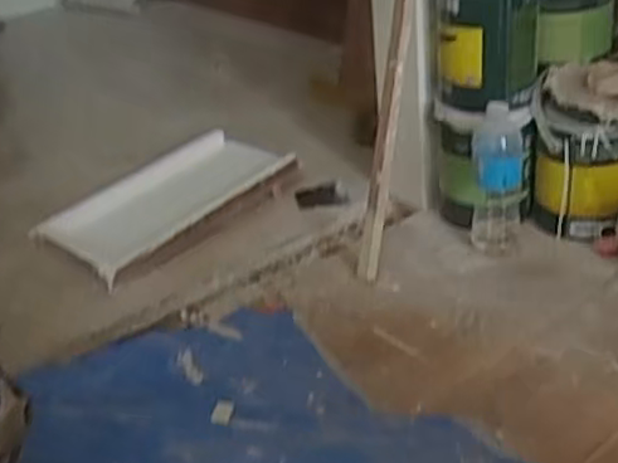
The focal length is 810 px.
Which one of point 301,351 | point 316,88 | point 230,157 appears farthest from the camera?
point 316,88

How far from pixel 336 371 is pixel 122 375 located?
0.29 m

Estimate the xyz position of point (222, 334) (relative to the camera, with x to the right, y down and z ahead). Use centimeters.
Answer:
(-12.7, 15.0, 118.8)

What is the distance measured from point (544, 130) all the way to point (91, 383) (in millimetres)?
779

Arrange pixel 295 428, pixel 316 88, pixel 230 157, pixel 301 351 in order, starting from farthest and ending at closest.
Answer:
pixel 316 88, pixel 230 157, pixel 301 351, pixel 295 428

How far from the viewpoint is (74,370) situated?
1.12m

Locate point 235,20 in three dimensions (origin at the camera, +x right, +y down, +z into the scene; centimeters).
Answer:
(-25.0, -72.2, 278.3)

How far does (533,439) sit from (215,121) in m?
1.31

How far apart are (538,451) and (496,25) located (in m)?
0.63

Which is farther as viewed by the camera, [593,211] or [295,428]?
[593,211]

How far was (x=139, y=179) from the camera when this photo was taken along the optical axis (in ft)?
4.99

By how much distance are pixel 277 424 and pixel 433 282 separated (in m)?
0.36

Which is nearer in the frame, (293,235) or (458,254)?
(458,254)

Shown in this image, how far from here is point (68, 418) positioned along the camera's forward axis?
3.416ft

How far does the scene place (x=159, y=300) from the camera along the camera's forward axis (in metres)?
1.30

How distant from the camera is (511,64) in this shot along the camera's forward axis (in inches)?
48.51

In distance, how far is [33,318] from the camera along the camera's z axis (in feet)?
4.39

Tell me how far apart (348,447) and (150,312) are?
470mm

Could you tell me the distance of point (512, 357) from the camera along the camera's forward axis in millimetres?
1065

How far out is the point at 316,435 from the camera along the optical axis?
98.1 centimetres

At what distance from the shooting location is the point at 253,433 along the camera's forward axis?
101.1 centimetres

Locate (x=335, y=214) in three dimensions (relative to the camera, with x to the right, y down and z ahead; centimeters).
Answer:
(4.9, -3.1, 149.3)

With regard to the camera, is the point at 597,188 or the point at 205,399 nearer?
the point at 205,399
